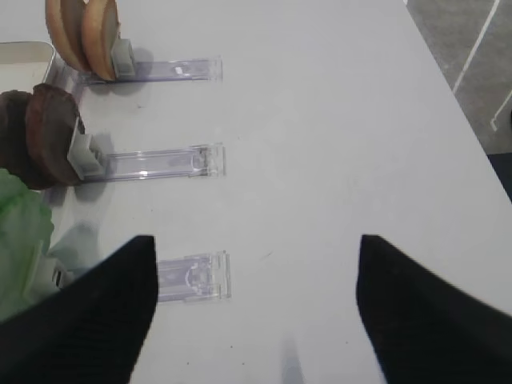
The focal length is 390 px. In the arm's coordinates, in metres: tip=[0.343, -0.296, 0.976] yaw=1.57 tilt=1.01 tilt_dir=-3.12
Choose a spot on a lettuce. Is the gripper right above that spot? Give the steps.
Lettuce: at (20, 240)
Going straight down, the gripper lands at: (261, 377)
Error right in the picture ≈ -0.145 m
Error up in the picture ≈ 0.058 m
Picture right, in the arm's axes = (cos(yaw), sin(yaw)) = (cos(1.57), sin(1.57)) = (0.001, 1.000)
Picture up, in the arm's axes = (-sin(yaw), cos(yaw)) = (-1.000, 0.001)
Move = error right × picture right + error up × picture up = -0.145 × (0.001, 1.000) + 0.058 × (-1.000, 0.001) = (-0.058, -0.145) m
Goal = tip + move = (0.343, -0.296) + (-0.058, -0.145) = (0.285, -0.441) m
Distance to move = √((-0.058)² + (-0.145)²) = 0.156 m
Lined up (within 0.02 m)? 0.156 ≥ 0.02, so no
